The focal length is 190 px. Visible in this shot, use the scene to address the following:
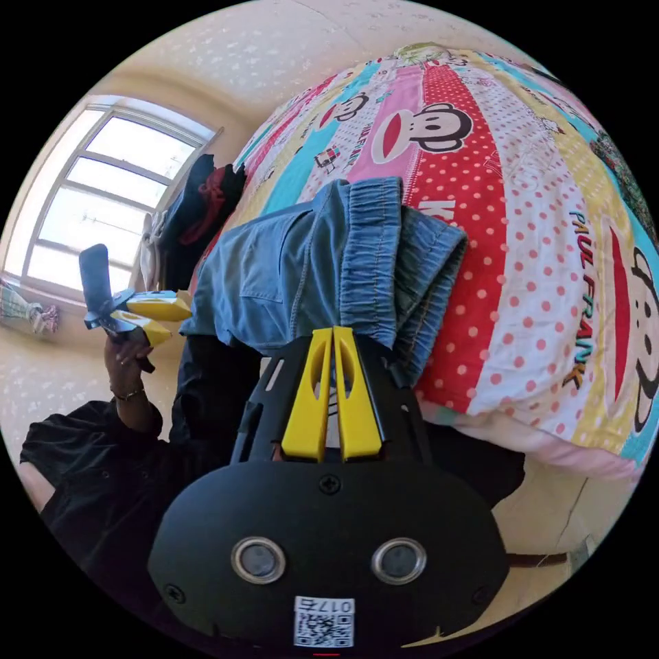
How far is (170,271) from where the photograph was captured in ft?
1.964

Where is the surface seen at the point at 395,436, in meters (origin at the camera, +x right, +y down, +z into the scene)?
(0.024, 0.035, 0.061)

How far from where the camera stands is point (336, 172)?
0.271m

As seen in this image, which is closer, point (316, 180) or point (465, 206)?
point (465, 206)

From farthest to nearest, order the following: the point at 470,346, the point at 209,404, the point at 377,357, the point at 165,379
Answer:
1. the point at 165,379
2. the point at 209,404
3. the point at 470,346
4. the point at 377,357

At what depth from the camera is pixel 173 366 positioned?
1326 mm

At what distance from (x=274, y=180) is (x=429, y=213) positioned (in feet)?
1.483

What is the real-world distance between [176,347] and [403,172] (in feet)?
6.340

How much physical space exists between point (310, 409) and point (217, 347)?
1.575ft

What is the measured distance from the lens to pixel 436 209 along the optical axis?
15.4 centimetres

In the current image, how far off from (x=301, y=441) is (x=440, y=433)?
0.178 metres

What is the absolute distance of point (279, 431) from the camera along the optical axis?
0.063 m

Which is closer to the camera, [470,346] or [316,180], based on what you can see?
[470,346]

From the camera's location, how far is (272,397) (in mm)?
75

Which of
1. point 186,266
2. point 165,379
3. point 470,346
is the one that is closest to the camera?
point 470,346

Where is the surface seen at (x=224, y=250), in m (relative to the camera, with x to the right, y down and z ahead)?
(-0.222, -0.185, 0.349)

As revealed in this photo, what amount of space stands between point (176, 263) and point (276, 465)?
868mm

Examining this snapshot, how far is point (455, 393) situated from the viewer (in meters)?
0.135

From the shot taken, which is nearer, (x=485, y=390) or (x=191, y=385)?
(x=485, y=390)

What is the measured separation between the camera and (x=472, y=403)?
4.79 inches

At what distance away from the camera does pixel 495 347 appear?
11.4cm

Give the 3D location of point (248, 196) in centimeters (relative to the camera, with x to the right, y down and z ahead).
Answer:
(-25.3, -43.7, 47.3)

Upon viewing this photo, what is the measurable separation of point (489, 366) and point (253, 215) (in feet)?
1.794
